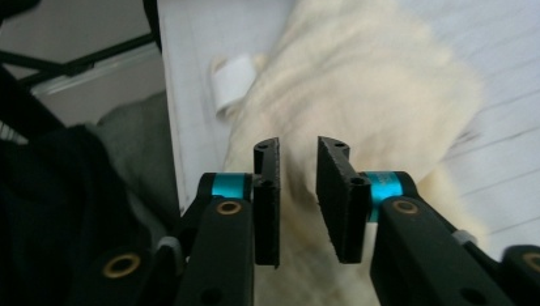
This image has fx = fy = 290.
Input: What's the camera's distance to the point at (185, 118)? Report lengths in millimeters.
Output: Close to 197 millimeters.
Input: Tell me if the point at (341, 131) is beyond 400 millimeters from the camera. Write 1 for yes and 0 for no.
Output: 0
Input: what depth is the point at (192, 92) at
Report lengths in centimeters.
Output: Roughly 20.8 centimeters from the viewpoint.
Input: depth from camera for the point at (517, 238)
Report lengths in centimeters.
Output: 12.4 centimeters, roughly.
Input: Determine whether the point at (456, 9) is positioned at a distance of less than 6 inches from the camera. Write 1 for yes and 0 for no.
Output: 0
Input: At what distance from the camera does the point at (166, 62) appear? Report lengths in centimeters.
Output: Maybe 23.1 centimeters.
